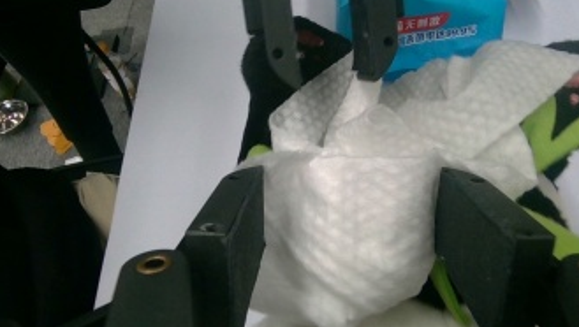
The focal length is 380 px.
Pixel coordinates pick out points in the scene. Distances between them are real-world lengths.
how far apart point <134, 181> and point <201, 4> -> 19.6 cm.
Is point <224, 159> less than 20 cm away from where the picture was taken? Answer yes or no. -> No.
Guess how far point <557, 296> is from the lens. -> 5.9 cm.
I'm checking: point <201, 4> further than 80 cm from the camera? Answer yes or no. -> No.
